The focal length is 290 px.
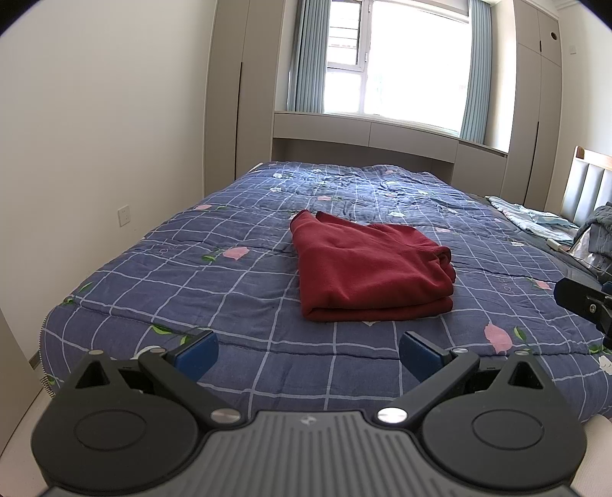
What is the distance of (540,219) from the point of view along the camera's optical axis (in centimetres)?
105.4

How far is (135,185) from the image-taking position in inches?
49.74

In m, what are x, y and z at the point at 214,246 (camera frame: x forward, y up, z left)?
(0.474, 0.034, 0.166)

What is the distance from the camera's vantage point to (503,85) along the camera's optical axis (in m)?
1.630

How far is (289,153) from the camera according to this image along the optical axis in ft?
6.989

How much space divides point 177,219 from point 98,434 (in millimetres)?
600

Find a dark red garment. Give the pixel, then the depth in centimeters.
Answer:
[367, 268], 36.2 centimeters

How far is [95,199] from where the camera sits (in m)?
0.995

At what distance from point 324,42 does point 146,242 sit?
2.363 meters

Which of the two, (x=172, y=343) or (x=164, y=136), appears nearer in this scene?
(x=172, y=343)

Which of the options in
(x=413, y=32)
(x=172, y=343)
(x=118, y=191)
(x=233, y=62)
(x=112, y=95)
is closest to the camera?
(x=172, y=343)

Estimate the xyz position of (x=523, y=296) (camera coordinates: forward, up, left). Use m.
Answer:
(0.382, -0.054, -0.366)

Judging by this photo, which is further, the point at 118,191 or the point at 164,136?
the point at 164,136

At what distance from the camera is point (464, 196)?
1.078 metres

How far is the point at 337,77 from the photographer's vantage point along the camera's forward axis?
7.112 ft

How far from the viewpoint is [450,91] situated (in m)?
2.039

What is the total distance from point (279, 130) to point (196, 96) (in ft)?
2.205

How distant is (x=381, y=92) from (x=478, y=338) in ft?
8.363

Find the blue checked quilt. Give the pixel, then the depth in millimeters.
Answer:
(230,291), 350 millimeters
